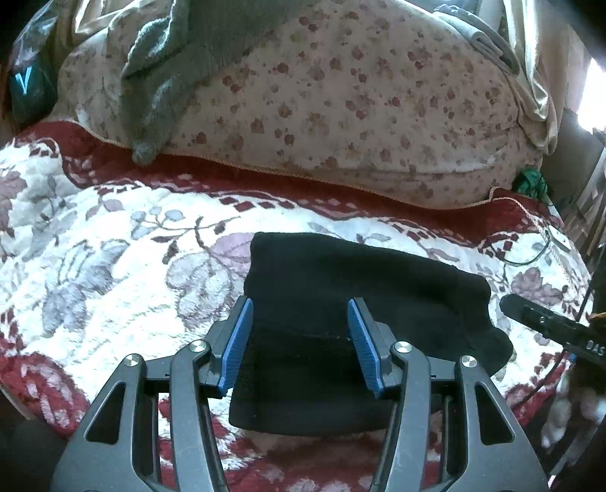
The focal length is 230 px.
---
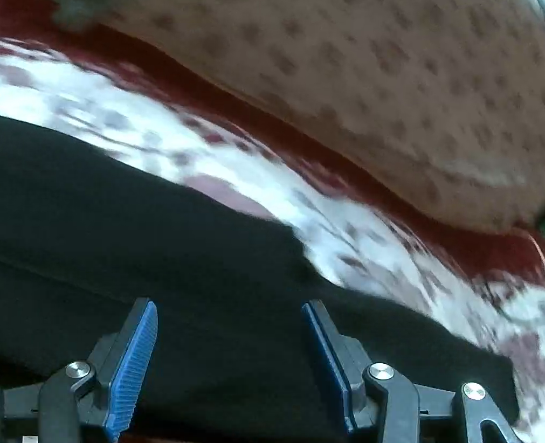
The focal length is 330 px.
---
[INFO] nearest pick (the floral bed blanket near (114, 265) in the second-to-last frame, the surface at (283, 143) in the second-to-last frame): the floral bed blanket near (114, 265) in the second-to-last frame
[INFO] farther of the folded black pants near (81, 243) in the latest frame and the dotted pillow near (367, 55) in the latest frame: the dotted pillow
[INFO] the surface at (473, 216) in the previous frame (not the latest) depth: 445 mm
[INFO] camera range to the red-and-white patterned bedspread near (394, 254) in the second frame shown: 362 mm
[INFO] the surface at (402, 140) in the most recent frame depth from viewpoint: 473 mm
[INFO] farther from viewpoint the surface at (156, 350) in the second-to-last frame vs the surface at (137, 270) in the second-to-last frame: the surface at (137, 270) in the second-to-last frame
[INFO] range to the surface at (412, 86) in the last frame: 456 mm
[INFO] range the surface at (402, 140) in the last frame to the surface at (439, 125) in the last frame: 84 mm
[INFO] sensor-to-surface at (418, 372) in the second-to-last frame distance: 64 mm
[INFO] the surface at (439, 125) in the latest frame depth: 483 mm
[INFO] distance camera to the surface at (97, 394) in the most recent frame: 64 mm
